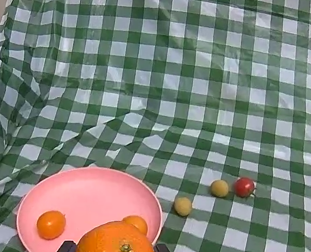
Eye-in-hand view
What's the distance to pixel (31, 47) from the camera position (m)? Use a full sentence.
Relative to the camera, pixel (31, 47) sits at a depth of 0.658 meters.

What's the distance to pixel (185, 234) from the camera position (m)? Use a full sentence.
Relative to the camera, pixel (185, 234) sits at a depth of 0.423 meters.

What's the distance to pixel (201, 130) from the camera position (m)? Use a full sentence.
Relative to the camera, pixel (201, 130) sits at a depth of 0.641 meters.

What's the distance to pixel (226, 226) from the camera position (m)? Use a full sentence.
Relative to the camera, pixel (226, 226) sits at a depth of 0.441 meters.

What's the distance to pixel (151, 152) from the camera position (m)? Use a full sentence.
Relative to the camera, pixel (151, 152) sits at a depth of 0.576 meters.

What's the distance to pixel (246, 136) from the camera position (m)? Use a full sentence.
Relative to the camera, pixel (246, 136) sits at a depth of 0.623 meters.

